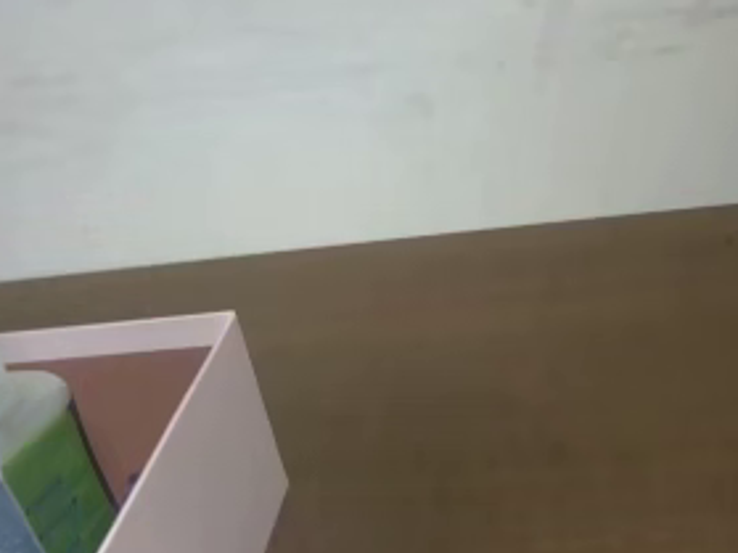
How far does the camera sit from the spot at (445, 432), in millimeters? 414 mm
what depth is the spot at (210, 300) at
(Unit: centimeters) 61 cm
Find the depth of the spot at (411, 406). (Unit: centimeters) 44 cm
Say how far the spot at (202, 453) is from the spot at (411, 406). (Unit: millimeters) 150 mm
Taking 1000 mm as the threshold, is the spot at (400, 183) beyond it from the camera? no
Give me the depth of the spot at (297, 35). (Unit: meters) 0.59 m
